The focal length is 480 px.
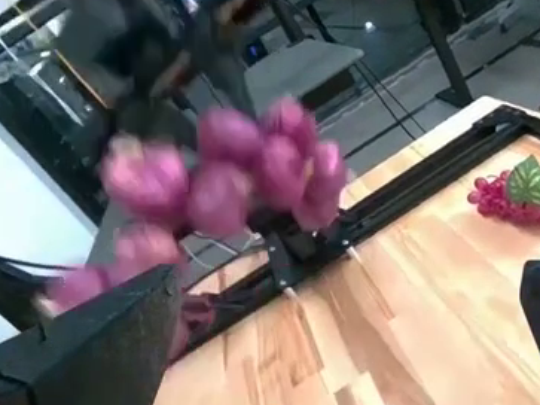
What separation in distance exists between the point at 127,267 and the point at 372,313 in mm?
351

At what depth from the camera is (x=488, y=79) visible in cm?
290.4

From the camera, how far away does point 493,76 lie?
290.2 centimetres

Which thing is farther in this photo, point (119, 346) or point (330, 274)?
point (330, 274)

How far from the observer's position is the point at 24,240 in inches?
129.33

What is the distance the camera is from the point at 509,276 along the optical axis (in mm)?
489

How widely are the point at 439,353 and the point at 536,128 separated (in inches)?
14.90

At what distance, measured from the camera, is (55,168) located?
3.68 meters

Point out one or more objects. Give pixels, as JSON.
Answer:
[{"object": "string", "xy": [222, 176]}]

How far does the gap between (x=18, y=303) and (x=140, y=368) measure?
662 millimetres

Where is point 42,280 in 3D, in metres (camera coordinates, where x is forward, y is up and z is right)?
(0.669, -0.104, -0.301)

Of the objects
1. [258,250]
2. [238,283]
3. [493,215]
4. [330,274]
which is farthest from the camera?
[258,250]

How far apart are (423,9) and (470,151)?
7.266 ft

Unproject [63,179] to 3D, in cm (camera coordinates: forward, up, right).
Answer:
(370.7, 17.2, -152.3)

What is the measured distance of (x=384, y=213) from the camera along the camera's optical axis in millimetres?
704

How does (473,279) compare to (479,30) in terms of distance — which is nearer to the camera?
(473,279)

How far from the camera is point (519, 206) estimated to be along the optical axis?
1.660ft

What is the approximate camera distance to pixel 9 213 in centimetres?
326.4
